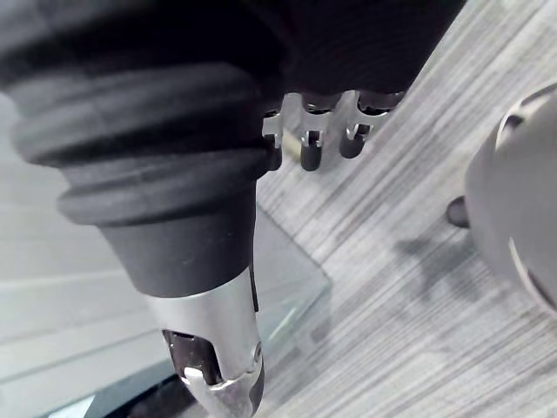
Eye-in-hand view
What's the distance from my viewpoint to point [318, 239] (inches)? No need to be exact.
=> About 26 in.
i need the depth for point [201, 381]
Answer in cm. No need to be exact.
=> Depth: 6 cm.
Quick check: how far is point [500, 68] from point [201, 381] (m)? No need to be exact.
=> They're about 0.69 m apart.
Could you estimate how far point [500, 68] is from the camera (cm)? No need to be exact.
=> Looks like 48 cm.
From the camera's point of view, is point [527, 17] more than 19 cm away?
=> yes
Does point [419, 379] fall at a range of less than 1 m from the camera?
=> yes
